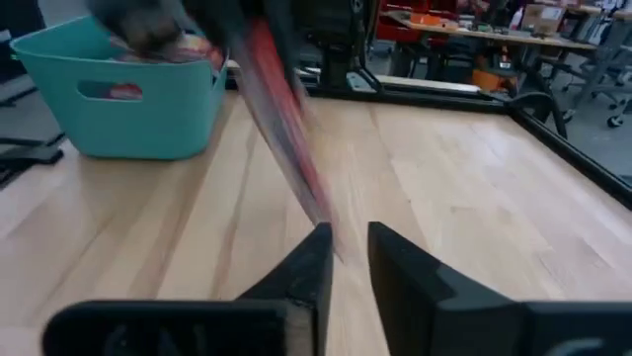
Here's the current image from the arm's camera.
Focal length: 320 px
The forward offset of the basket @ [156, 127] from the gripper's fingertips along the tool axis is 24 cm.
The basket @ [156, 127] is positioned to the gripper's left.
